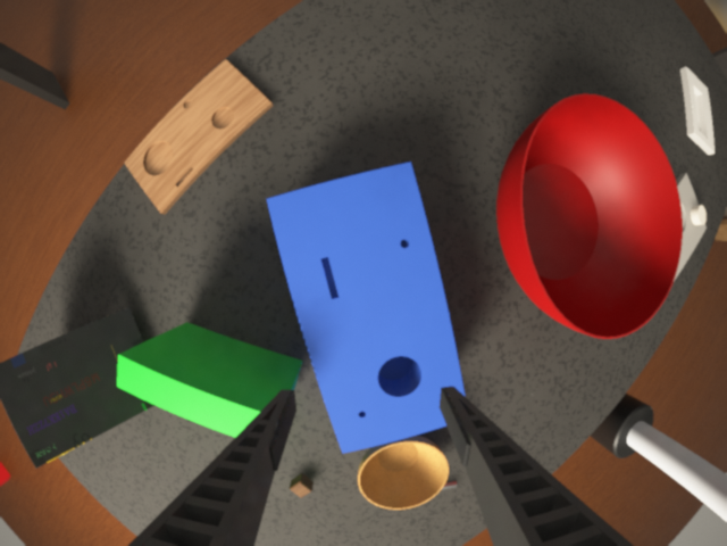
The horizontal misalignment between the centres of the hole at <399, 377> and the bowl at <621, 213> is 22.9cm.
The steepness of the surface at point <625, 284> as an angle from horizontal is 68 degrees.
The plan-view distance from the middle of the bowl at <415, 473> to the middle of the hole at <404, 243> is 22.7cm.
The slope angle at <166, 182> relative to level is 0 degrees.
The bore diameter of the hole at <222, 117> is 2.4cm.
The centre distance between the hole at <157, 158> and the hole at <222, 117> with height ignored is 8.2cm.
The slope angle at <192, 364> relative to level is 90 degrees.
